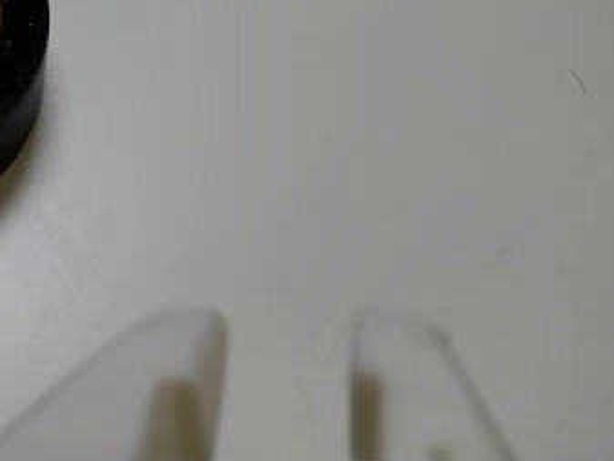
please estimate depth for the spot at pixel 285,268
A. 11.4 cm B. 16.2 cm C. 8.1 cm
B.

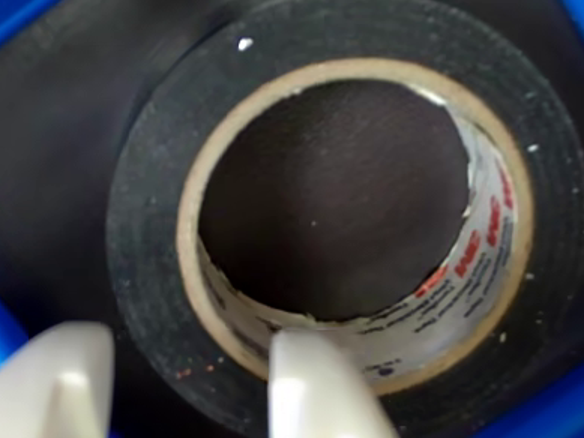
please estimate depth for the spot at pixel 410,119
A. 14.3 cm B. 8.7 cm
A.

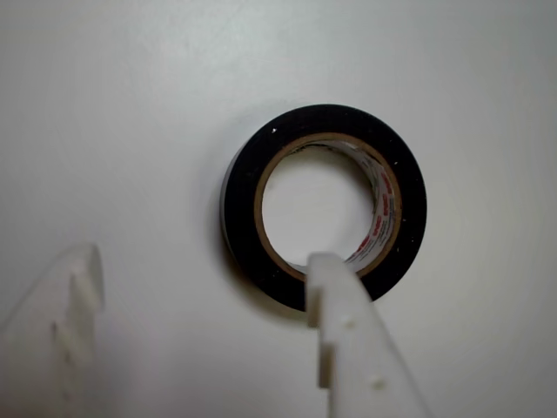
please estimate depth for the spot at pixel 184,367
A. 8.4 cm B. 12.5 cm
B.

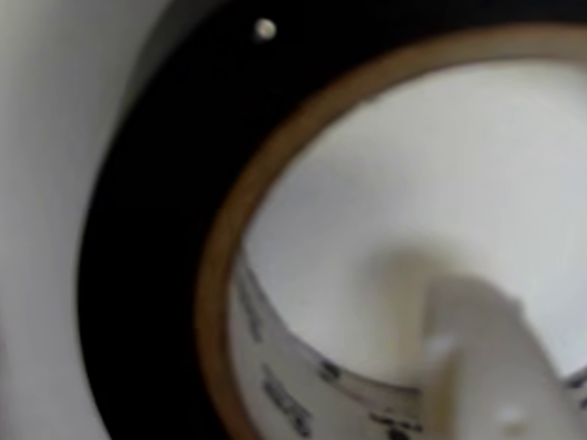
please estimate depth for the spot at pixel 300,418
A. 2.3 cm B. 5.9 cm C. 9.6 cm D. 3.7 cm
C.

